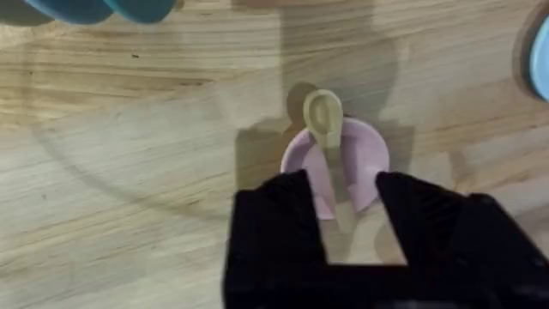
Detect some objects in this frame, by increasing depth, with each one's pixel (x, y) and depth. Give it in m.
wooden spoon: [322, 110], 0.203 m
light blue plate: [539, 53], 0.212 m
pink bowl: [364, 153], 0.226 m

